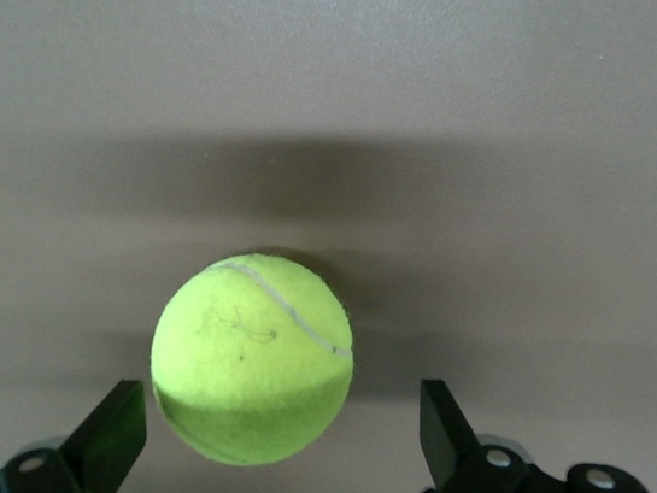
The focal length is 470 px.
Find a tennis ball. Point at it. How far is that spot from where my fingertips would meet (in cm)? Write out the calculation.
Where the fingertips would meet: pixel (284, 387), depth ≈ 16.4 cm
Tennis ball: pixel (252, 356), depth ≈ 12.9 cm
Ahead = object depth − fingertip depth = 12.9 − 16.4 = -3.5 cm
Right of the fingertips ≈ -0.7 cm
Down from the fingertips ≈ -2.2 cm
Straight-line distance = √(ahead² + right² + down²) = √((-3.5)² + (-0.7)² + (-2.2)²) = 4.2 cm
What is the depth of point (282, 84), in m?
0.160
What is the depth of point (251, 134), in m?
0.164
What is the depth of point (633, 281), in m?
0.176
